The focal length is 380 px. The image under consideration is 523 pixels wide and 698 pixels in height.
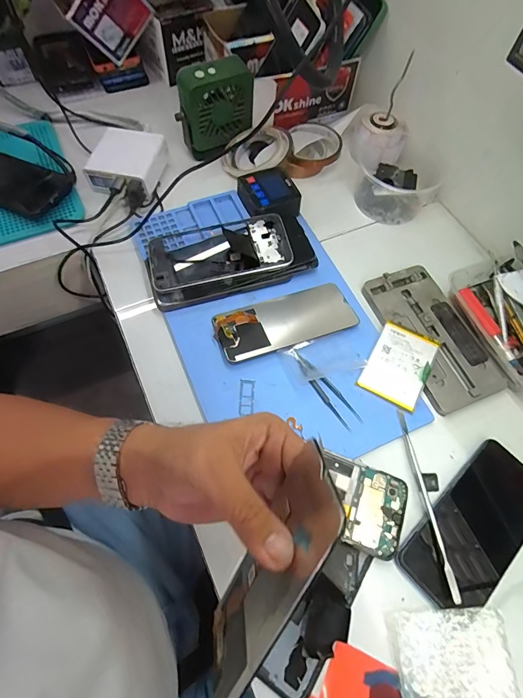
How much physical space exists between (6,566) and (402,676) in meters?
0.31

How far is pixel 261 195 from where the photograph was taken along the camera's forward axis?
488 mm

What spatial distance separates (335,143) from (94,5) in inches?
15.31

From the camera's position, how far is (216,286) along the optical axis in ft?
1.45

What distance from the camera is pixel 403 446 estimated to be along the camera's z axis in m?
0.39

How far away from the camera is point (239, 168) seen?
55.1 cm

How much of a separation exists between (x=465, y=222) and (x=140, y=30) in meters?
0.57

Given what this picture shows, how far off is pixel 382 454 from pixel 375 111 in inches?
19.55

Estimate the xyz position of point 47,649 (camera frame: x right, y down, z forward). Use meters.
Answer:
(-0.142, 0.200, 0.250)

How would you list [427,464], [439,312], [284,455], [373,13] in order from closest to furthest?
1. [284,455]
2. [427,464]
3. [439,312]
4. [373,13]

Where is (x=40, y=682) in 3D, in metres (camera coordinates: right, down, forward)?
(-0.136, 0.205, 0.231)

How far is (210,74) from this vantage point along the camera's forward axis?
485mm

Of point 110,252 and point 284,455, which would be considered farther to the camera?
point 110,252

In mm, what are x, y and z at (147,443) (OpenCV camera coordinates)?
(-77, 64, 255)

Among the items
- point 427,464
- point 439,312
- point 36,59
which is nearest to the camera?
point 427,464

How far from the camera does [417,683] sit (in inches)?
11.56

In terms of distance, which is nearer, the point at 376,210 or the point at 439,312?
the point at 439,312

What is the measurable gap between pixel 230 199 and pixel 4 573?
1.510 ft

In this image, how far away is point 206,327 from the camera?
42.2cm

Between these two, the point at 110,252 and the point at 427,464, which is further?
the point at 110,252

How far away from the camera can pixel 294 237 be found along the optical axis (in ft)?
1.51

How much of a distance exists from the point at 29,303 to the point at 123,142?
257 mm

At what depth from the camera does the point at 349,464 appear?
1.195 ft
